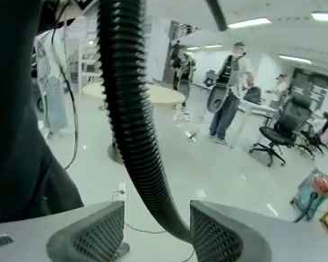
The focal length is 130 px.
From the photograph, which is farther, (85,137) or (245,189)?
(85,137)

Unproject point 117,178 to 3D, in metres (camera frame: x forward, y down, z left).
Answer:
(1.239, 0.465, 0.448)

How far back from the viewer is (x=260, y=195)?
1.28 m

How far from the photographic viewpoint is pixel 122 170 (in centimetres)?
134.6

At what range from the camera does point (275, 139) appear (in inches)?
67.95

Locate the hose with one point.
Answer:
(126, 70)

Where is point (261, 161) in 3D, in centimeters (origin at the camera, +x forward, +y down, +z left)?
(194.8, 48.4, -159.2)

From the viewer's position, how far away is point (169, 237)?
0.82 m

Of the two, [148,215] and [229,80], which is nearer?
[148,215]

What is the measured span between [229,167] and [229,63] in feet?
5.09

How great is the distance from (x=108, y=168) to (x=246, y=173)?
5.602ft

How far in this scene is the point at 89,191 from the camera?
1.03 metres

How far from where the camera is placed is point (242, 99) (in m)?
2.06

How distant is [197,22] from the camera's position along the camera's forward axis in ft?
12.61

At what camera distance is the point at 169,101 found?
108.5 centimetres

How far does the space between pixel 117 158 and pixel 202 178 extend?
991 millimetres

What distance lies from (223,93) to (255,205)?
154.3 centimetres

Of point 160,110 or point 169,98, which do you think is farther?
point 160,110
